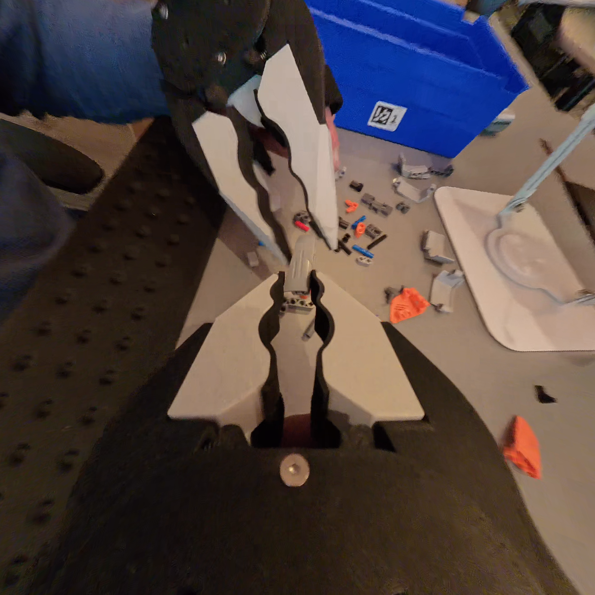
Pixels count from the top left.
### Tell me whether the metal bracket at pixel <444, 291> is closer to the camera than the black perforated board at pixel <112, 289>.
Nope

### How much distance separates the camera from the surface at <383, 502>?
About 4.5 cm

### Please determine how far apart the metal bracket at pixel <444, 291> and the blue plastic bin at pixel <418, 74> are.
About 25.1 cm

